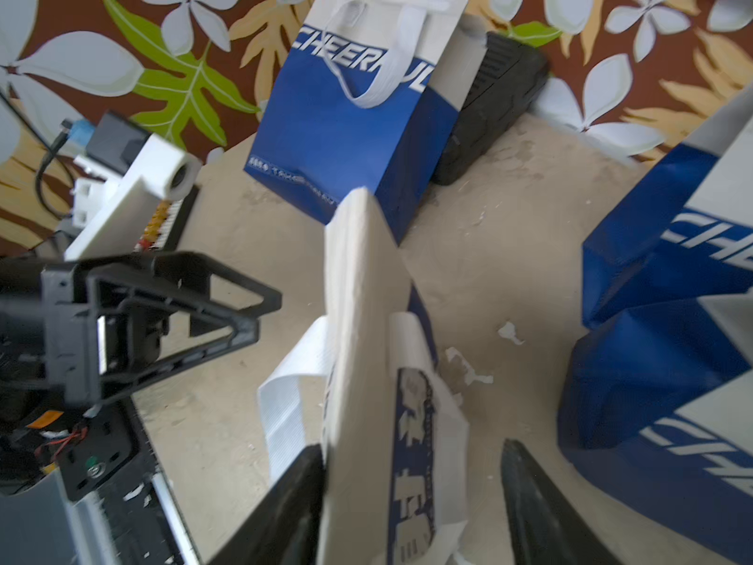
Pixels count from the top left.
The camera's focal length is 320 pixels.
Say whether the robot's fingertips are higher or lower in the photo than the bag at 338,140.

lower

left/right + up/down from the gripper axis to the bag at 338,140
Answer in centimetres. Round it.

left by 8 and up by 6

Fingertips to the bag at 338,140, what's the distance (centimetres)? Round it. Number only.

33

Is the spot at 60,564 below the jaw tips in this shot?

yes

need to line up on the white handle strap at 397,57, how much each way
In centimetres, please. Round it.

left by 2 and up by 13

